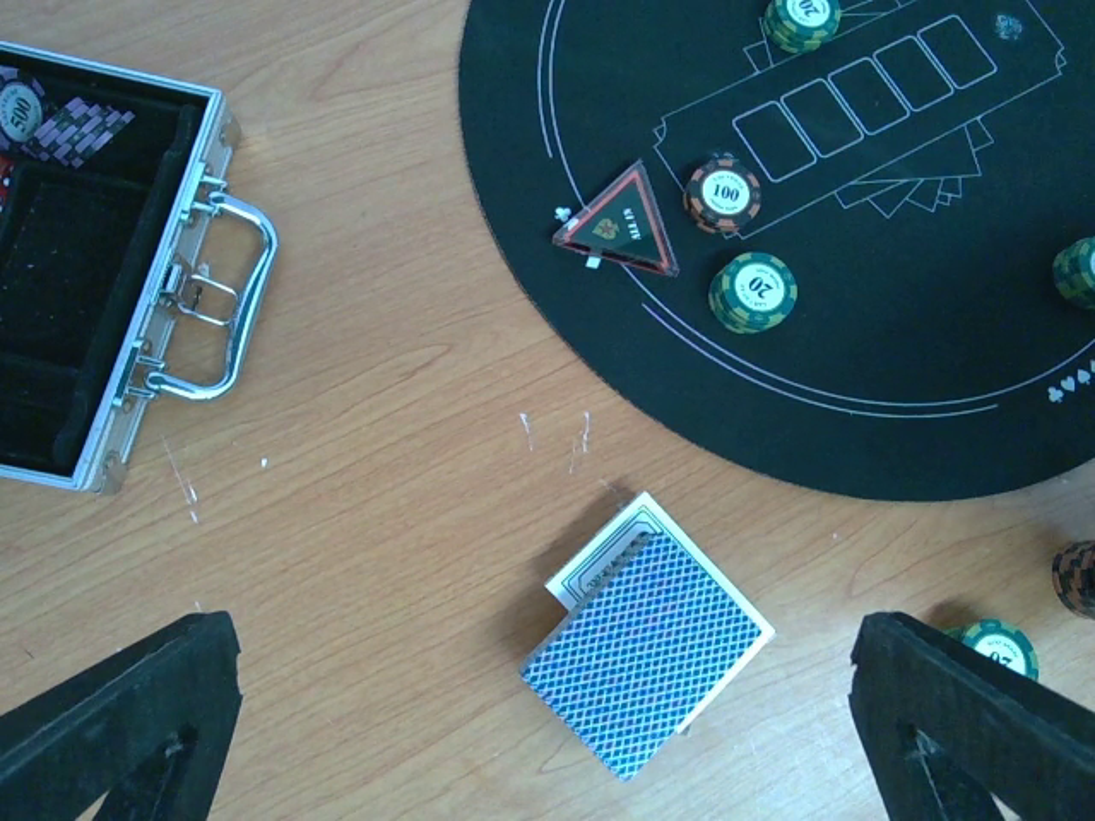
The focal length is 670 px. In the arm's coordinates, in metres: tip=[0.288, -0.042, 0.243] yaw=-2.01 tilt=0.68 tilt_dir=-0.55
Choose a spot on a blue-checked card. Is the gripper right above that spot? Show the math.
Blue-checked card: pixel (659, 631)
Going straight down, the gripper lands at: (503, 600)
Gap right in the picture ≈ 0.066 m
Gap up in the picture ≈ -0.012 m
Picture right, in the arm's axes = (cos(yaw), sin(yaw)) = (cos(-2.01), sin(-2.01)) = (-0.425, -0.905)
Picture up, in the arm's axes = (-sin(yaw), cos(yaw)) = (0.905, -0.425)
Move = gap right × picture right + gap up × picture up = 0.066 × (-0.425, -0.905) + (-0.012) × (0.905, -0.425) = (-0.039, -0.055) m
Goal = tip + move = (0.288, -0.042) + (-0.039, -0.055) = (0.249, -0.097) m
Length of the move = √((-0.039)² + (-0.055)²) = 0.067 m
Lined up (within 0.02 m)? 0.067 ≥ 0.02, so no
